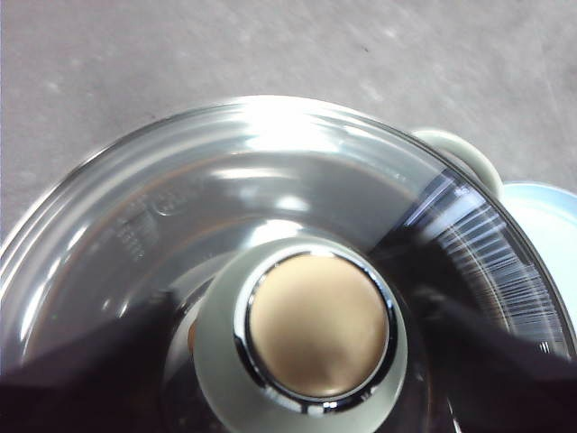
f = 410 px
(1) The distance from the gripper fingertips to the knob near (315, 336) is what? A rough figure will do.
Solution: 2 cm
